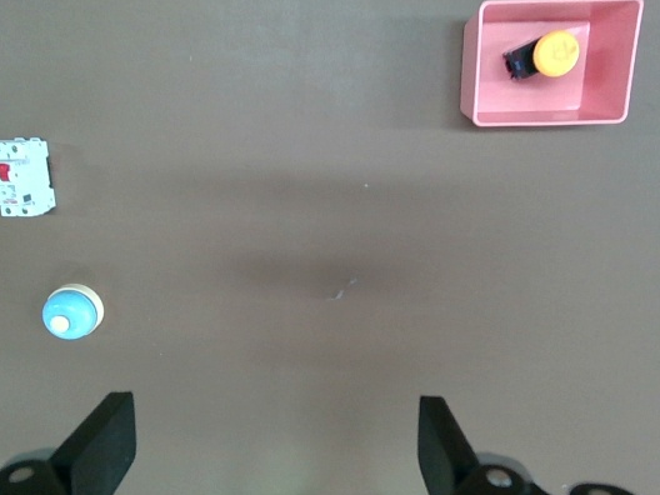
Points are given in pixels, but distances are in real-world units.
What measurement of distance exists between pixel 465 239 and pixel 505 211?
0.176 feet

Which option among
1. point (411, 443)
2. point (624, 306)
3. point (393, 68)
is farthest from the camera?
point (411, 443)

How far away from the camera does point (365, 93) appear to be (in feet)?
1.668

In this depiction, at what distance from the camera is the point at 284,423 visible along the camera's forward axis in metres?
0.628

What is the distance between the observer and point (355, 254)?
1.843 ft

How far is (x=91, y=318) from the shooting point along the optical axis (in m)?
0.548

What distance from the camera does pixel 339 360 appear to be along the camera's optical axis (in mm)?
602

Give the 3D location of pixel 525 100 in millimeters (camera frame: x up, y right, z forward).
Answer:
(157, 208, 515)

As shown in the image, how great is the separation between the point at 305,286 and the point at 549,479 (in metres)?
0.429

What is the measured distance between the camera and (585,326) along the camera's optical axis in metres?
0.598

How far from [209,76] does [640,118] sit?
1.524 feet

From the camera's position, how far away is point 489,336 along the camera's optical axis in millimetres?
599

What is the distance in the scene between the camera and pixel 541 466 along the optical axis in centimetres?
65.9

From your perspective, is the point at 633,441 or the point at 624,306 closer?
the point at 624,306

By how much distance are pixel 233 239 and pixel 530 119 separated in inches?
13.29

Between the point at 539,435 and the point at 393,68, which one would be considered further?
the point at 539,435

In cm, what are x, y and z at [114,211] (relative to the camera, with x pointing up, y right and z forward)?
(4.1, -24.5, 53.8)

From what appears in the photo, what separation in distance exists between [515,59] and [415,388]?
1.298 feet

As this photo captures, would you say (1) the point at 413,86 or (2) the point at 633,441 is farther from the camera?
(2) the point at 633,441

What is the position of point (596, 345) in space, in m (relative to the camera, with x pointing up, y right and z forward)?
(-0.120, 0.328, 0.607)

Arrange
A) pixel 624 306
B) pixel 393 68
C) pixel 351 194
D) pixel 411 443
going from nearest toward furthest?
pixel 393 68
pixel 351 194
pixel 624 306
pixel 411 443

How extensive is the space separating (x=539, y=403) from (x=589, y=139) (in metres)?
0.332

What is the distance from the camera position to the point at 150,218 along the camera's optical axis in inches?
21.30
